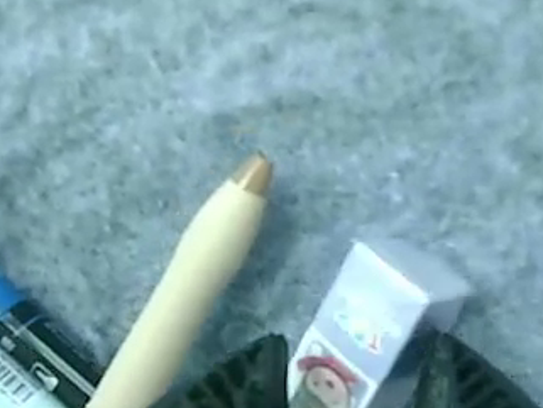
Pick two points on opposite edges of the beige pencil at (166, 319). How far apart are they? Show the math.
Real size ≈ 1.0 cm
Endpoints: (144, 307), (197, 337)
Apparent size = √((197 - 144)² + (337 - 307)²) = 61 px
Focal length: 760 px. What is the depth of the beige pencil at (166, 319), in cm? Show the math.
Distance = focal length · real size / apparent size = 760 · 1.0 / 61 = 12.5 cm
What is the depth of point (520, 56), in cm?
11.9
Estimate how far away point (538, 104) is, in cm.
12.0
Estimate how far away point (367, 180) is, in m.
0.130
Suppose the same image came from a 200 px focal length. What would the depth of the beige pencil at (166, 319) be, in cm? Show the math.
Distance = focal length · real size / apparent size = 200 · 1.0 / 61 = 3.3 cm
